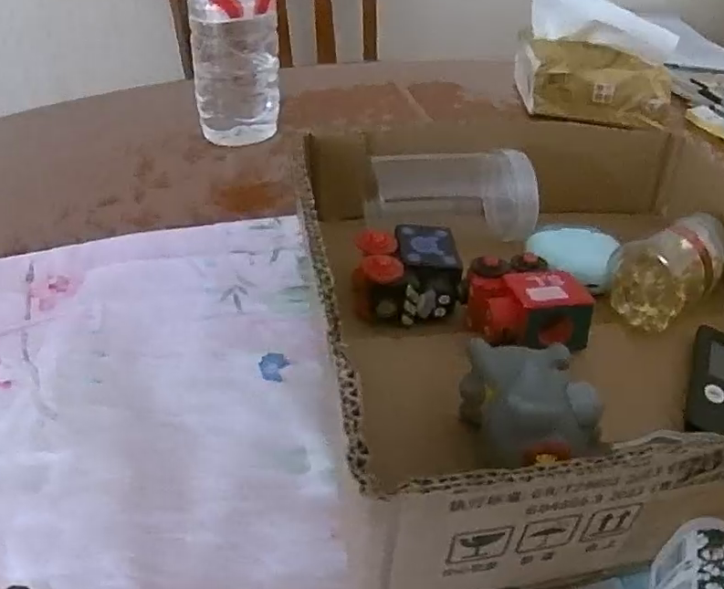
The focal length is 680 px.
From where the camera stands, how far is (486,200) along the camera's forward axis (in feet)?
1.207

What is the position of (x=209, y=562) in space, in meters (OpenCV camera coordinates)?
(-0.056, 0.099, 0.236)

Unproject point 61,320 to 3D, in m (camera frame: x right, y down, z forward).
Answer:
(-0.161, 0.010, 0.344)

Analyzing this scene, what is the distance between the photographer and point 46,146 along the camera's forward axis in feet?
1.765

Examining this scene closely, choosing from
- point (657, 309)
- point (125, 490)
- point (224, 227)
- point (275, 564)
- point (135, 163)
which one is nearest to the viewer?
point (275, 564)

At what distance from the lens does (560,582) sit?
23.1 centimetres

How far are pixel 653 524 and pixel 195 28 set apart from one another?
0.435 m

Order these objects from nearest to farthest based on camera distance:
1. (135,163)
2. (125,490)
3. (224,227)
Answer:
(125,490)
(224,227)
(135,163)

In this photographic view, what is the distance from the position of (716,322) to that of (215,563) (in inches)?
11.11

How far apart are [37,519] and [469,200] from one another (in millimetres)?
267

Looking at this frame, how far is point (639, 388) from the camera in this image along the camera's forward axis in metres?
0.299

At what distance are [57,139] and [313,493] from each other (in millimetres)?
432

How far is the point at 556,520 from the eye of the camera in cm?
20.1

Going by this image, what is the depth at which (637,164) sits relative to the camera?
0.417 meters

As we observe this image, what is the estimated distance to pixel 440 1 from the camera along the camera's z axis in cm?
128.3

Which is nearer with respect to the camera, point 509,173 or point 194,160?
point 509,173

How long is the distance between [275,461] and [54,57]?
1159mm

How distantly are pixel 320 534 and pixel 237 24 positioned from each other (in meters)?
0.362

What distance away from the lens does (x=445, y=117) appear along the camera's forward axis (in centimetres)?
56.9

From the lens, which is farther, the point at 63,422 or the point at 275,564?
the point at 63,422

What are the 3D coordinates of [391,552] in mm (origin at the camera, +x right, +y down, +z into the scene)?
(10, 77, 195)

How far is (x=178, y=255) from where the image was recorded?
0.389m
